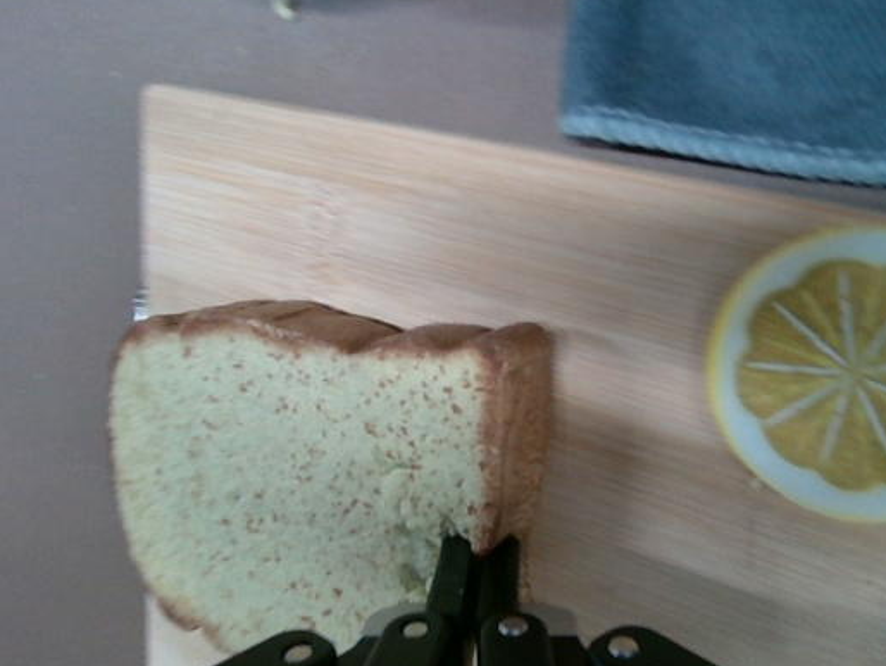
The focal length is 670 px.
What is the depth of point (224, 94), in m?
0.199
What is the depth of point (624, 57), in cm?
14.3
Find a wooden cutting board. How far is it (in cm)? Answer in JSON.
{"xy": [869, 627], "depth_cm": 14.2}
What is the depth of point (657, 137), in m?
0.142
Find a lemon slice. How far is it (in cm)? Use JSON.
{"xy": [876, 361], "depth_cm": 12.8}
